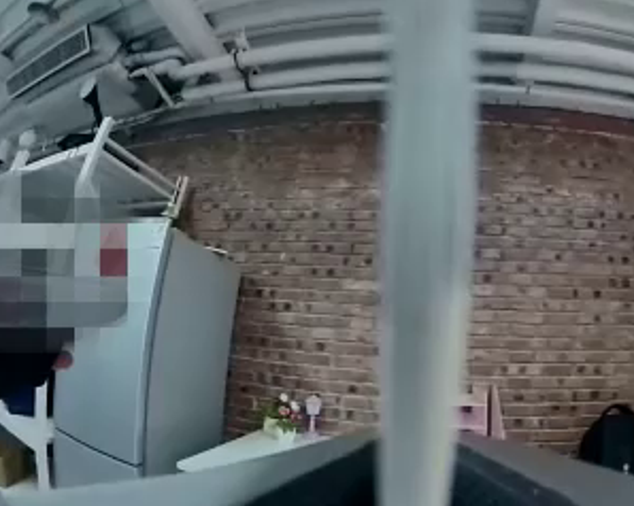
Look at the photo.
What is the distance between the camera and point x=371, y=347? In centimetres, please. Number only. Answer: 138.8
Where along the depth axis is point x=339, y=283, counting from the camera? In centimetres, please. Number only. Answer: 152.5
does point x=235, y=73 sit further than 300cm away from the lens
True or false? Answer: False
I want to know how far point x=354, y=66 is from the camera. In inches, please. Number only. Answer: 60.6
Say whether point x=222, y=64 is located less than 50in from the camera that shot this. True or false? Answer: False
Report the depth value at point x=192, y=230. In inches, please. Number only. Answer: 75.6
